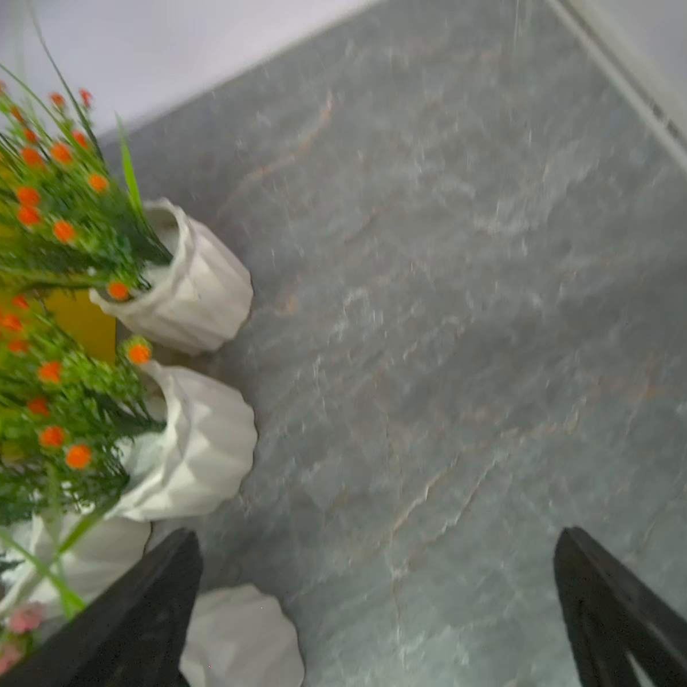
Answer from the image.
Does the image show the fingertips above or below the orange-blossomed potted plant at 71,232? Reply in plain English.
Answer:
The fingertips appear below the orange-blossomed potted plant at 71,232 in the image.
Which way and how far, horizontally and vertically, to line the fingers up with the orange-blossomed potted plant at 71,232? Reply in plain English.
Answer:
In the wrist camera view, aligning the jaws with the orange-blossomed potted plant at 71,232 takes a move of 0.143 m left and 0.047 m up.
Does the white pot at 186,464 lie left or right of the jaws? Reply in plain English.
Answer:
For alignment with the white pot at 186,464, the direction of travel is left.
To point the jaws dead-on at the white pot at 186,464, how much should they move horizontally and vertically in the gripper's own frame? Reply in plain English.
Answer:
The sideways and vertical offset from the gripper's axis to the white pot at 186,464 is 0.111 m left and 0.075 m down.
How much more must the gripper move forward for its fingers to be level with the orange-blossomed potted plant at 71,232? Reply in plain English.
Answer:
Ignoring sideways offset, the orange-blossomed potted plant at 71,232 is ahead of the fingertips along the gripper's pointing direction by 0.116 m.
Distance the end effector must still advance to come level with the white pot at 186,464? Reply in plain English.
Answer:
Counting only the direction the gripper points, the white pot at 186,464 is ahead of the jaw tips by 0.105 m.
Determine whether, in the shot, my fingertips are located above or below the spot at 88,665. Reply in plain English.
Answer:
In the shot, the fingertips are above the spot at 88,665.
